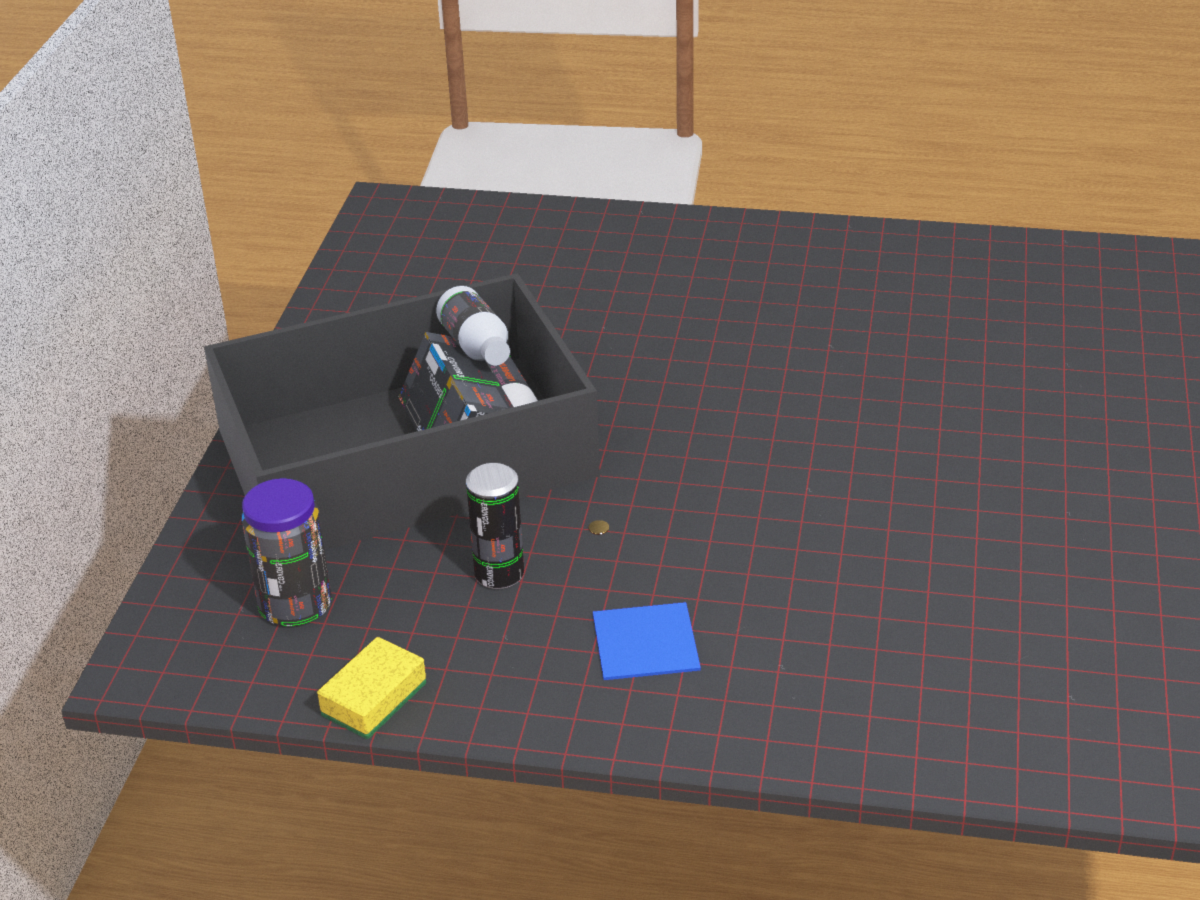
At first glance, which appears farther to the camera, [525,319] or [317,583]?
[525,319]

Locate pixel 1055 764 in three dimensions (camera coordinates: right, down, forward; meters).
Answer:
(0.429, 0.296, 1.811)

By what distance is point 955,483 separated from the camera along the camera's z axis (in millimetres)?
2146

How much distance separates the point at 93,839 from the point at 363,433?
0.776m

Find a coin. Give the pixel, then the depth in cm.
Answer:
[598,527], 210.0 cm

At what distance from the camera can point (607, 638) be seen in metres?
1.959

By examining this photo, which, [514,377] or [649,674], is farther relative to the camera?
[514,377]

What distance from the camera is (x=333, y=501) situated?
2.053 m

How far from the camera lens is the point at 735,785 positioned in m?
1.802

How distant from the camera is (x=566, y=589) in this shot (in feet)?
6.644

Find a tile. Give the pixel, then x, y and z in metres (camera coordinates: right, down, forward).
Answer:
(645,641), at (0.046, 0.195, 1.953)

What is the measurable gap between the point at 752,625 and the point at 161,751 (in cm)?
112.9

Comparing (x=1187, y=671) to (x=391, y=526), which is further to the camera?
(x=391, y=526)

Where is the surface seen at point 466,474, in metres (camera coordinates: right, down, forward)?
(-0.146, 0.027, 2.100)

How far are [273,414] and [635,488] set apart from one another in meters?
0.449

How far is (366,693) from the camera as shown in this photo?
1863 mm

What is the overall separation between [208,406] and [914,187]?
168.2 cm

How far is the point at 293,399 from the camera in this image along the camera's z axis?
2.267 meters

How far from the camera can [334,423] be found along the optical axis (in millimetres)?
2262
